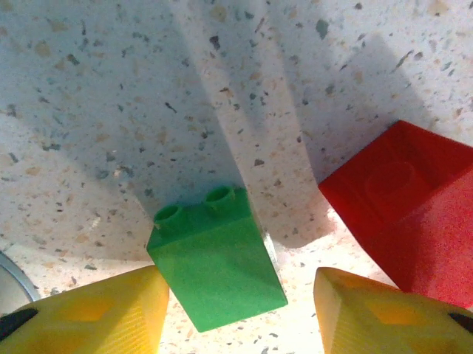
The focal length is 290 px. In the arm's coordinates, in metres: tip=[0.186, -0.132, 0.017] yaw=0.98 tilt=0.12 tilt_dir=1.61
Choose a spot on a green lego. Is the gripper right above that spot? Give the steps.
Green lego: pixel (214, 258)
Spot straight below the gripper: (240, 282)
Offset right in the picture ≈ -0.007 m
Offset up in the picture ≈ 0.014 m
Picture right, in the arm's axes = (cos(yaw), sin(yaw)) = (cos(0.98), sin(0.98)) = (0.557, 0.830)
Picture up, in the arm's axes = (-sin(yaw), cos(yaw)) = (-0.830, 0.557)
Move = offset right · picture right + offset up · picture up = -0.007 · (0.557, 0.830) + 0.014 · (-0.830, 0.557) = (-0.016, 0.002) m
New position = tip + move = (0.186, -0.132) + (-0.016, 0.002) = (0.170, -0.130) m
Length of the move = √((-0.016)² + 0.002²) = 0.016 m
Lined up (within 0.02 m)? 0.016 < 0.02, so yes
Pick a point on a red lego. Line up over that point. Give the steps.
Red lego: pixel (414, 214)
Spot straight below the gripper: (240, 282)
Offset right in the picture ≈ 0.040 m
Offset up in the picture ≈ 0.034 m
Picture right, in the arm's axes = (cos(yaw), sin(yaw)) = (cos(0.98), sin(0.98)) = (0.557, 0.830)
Picture up, in the arm's axes = (-sin(yaw), cos(yaw)) = (-0.830, 0.557)
Move = offset right · picture right + offset up · picture up = 0.040 · (0.557, 0.830) + 0.034 · (-0.830, 0.557) = (-0.006, 0.052) m
New position = tip + move = (0.186, -0.132) + (-0.006, 0.052) = (0.180, -0.080) m
Length of the move = √((-0.006)² + 0.052²) = 0.052 m
Lined up already (within 0.02 m)? 0.052 ≥ 0.02, so no
